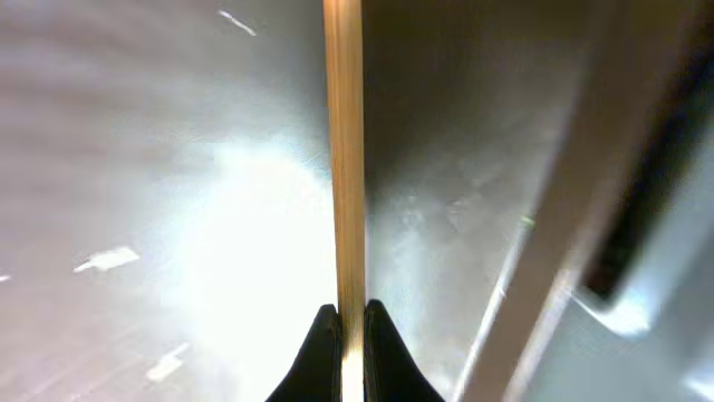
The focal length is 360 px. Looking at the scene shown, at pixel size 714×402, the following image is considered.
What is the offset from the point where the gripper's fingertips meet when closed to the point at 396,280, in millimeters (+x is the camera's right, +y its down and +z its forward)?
(15, -6, 33)

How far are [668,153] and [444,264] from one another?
0.071m

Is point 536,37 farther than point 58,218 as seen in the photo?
No

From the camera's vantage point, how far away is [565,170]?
0.108 metres

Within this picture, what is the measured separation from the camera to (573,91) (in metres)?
0.100

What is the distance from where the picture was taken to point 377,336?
7.8 cm

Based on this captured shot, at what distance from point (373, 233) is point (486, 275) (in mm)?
42

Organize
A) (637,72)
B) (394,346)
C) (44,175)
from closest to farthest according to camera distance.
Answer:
(394,346) < (637,72) < (44,175)

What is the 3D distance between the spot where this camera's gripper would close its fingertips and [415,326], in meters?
0.049

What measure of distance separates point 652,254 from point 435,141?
0.250 feet

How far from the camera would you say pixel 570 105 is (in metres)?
0.102

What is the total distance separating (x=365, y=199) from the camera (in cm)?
11.6

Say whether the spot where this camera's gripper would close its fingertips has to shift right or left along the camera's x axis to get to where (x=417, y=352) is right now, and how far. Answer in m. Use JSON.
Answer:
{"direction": "right", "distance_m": 0.025}

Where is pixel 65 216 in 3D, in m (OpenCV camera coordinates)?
(-0.100, 0.006, 0.124)

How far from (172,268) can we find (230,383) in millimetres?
59

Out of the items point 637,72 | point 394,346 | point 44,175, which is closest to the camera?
point 394,346

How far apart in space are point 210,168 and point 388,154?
57 millimetres

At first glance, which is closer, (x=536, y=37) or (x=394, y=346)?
(x=394, y=346)

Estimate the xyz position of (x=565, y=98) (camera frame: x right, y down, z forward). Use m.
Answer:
(0.060, -0.028, 0.101)

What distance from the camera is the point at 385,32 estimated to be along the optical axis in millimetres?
98

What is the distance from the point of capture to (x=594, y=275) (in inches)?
4.61

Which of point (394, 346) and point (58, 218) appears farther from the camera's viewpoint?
point (58, 218)

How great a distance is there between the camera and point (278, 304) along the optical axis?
0.135 metres

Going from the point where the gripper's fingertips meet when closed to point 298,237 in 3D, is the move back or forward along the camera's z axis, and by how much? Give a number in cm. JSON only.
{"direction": "forward", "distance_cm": 2.9}

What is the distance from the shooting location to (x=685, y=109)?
0.096 metres

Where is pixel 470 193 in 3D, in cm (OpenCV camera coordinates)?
(3.7, -0.2, 11.4)

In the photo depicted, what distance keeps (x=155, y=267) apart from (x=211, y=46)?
3.18 inches
